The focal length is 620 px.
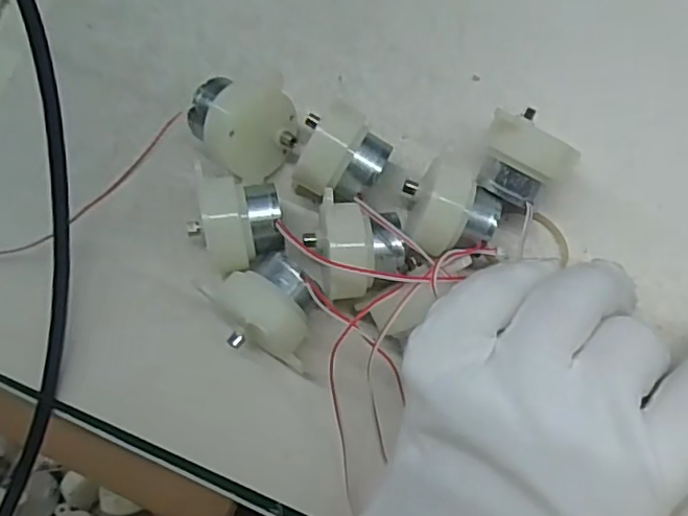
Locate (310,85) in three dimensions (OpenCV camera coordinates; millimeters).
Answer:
(-11, -66, 243)

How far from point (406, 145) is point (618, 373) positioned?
0.115 metres

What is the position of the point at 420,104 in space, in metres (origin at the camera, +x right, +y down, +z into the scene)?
(0.030, -0.058, 0.237)

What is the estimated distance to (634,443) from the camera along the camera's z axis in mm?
155

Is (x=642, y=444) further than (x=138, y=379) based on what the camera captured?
No

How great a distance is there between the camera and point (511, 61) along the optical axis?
0.236 m

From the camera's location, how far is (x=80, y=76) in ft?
0.849

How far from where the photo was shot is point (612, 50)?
0.231m

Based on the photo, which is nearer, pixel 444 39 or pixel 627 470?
pixel 627 470

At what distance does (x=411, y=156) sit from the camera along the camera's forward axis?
0.769 ft

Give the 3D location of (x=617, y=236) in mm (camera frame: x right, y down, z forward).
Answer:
(100, -8, 217)

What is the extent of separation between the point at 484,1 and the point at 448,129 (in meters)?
0.053

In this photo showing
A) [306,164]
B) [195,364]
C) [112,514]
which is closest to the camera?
[306,164]

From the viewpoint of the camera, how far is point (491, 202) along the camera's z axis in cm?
20.5

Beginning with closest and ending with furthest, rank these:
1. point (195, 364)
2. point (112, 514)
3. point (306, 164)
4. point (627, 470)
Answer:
point (627, 470), point (306, 164), point (195, 364), point (112, 514)

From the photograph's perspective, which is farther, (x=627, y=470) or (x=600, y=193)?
(x=600, y=193)

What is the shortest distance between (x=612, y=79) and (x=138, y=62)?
18.3cm

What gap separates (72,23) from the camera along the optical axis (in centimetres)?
26.4

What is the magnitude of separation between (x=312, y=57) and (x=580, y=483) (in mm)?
180

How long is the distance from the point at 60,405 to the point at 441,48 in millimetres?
192

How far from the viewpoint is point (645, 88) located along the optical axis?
0.742ft

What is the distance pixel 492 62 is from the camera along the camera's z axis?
236 millimetres
